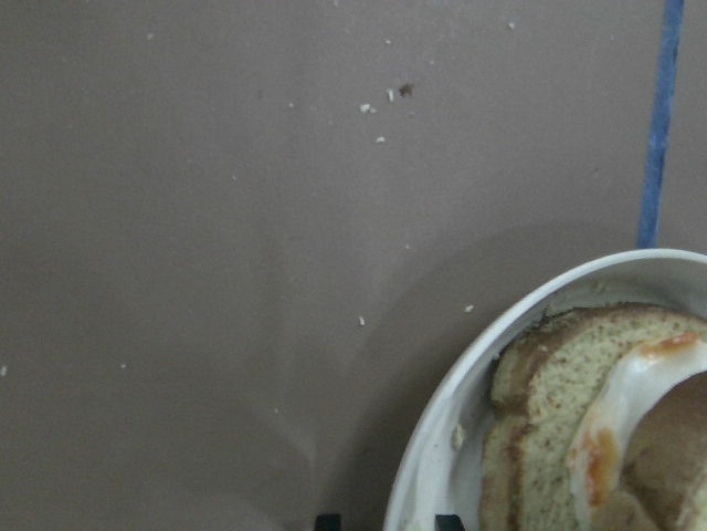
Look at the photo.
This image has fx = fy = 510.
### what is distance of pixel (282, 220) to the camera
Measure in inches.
It's roughly 6.5 in from the lens.

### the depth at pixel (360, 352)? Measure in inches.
The depth is 6.8 in.

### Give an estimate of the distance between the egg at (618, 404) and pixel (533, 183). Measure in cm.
Roughly 8.3 cm.

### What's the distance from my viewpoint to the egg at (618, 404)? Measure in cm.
Roughly 15.7 cm from the viewpoint.

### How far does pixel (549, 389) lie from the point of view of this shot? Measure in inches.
About 6.3 in.

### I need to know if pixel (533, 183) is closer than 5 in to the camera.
No.

